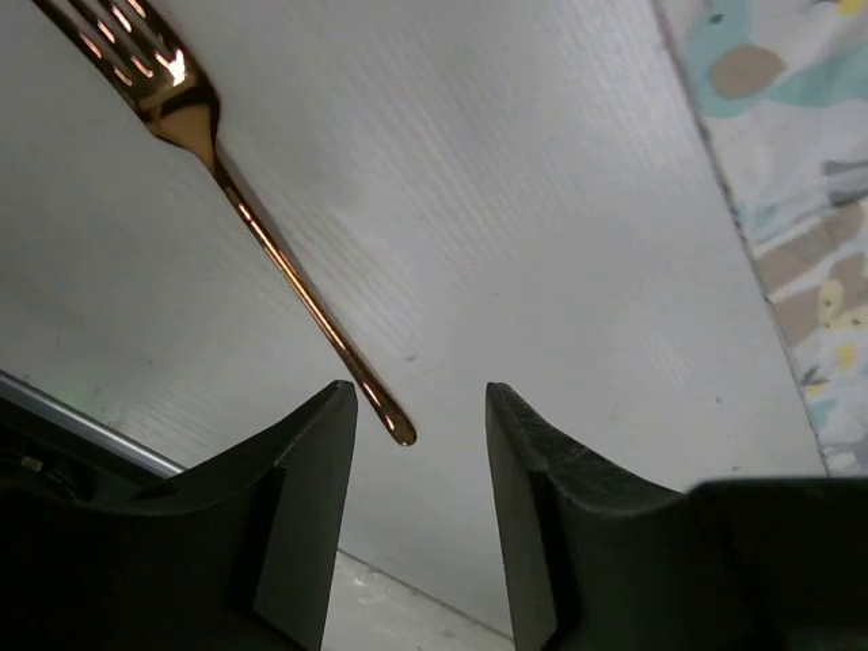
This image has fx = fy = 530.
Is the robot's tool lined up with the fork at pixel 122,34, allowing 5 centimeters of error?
no
